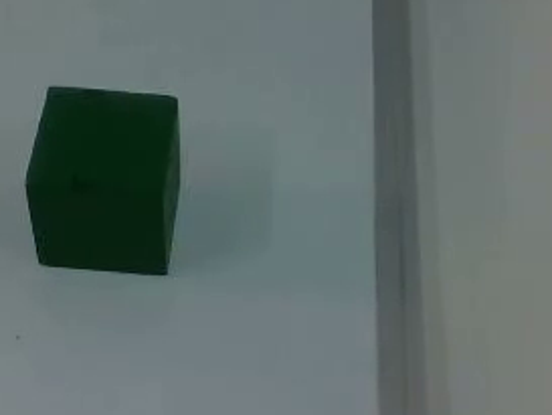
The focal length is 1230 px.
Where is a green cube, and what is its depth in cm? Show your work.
Position in the image: (104, 181)
Opposite edges: (96, 271), (110, 89)
Apparent span = √((110 - 96)² + (271 - 89)²) = 183 px
Real span ≈ 6.9 cm
Distance from the camera = focal length · real span / apparent span = 1230 · 6.9 / 183 = 46.4 cm
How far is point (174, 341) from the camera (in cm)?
44.9
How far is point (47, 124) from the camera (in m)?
0.448
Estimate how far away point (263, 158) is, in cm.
50.5
